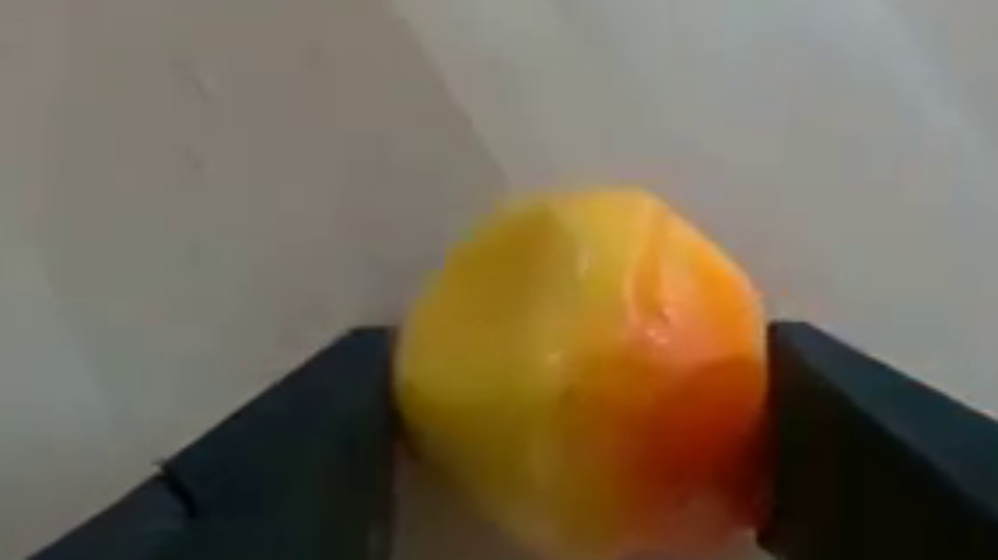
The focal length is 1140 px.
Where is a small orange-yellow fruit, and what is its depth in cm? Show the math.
Location: (583, 337)
Edges: (397, 377), (765, 377)
Apparent span = 765 - 397 = 368 px
Real span ~ 2.9 cm
Depth = focal length * real span / apparent span = 1140 * 2.9 / 368 = 9.0 cm
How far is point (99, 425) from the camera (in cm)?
11.0
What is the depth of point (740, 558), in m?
0.110
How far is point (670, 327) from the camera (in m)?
0.086
